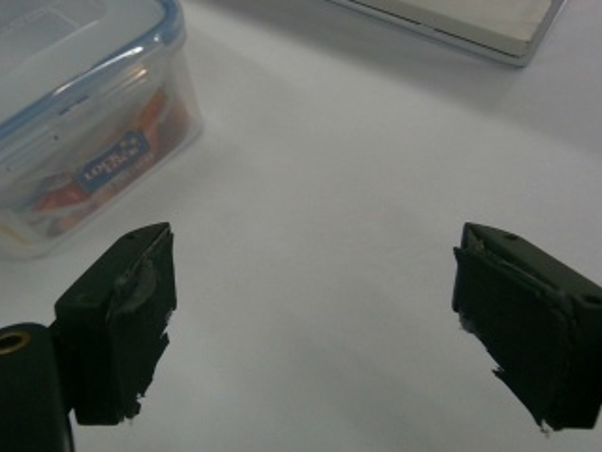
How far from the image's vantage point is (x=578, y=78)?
229mm

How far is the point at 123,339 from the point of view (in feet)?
0.23

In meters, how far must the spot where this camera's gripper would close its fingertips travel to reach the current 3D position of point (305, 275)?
0.07

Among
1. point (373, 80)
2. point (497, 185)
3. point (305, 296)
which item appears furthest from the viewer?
point (373, 80)

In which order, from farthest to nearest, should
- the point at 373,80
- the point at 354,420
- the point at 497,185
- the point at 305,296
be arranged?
the point at 373,80 > the point at 497,185 > the point at 305,296 > the point at 354,420

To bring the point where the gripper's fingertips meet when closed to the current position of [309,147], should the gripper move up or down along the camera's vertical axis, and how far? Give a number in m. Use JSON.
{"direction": "up", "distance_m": 0.047}

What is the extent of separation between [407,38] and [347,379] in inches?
7.88

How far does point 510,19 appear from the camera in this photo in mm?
231

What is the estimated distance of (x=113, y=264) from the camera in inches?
3.04

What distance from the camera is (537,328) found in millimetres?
74

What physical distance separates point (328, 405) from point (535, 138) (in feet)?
0.54

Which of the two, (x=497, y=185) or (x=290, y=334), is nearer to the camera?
(x=290, y=334)

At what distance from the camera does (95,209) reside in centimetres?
19.3

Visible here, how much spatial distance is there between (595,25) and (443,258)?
0.19 m

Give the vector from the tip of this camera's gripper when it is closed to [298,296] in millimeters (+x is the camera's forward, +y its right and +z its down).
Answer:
(60, -4, 23)

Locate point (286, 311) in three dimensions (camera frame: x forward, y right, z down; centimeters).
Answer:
(17.0, -0.6, 3.6)

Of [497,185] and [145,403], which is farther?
[497,185]

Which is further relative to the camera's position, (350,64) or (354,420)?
(350,64)

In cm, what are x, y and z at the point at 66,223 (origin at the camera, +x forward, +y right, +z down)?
(18.6, -11.0, -0.1)

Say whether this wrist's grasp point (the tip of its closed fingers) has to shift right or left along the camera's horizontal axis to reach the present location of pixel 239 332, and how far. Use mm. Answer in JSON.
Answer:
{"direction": "left", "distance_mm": 28}

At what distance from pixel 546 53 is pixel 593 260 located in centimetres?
13.0

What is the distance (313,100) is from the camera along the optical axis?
228 millimetres

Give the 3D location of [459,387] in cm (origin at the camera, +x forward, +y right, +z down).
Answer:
(15.4, 5.9, 6.0)

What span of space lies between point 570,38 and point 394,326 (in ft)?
0.68

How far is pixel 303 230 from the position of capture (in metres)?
0.19

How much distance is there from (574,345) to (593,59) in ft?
0.77

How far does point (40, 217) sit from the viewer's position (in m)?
0.17
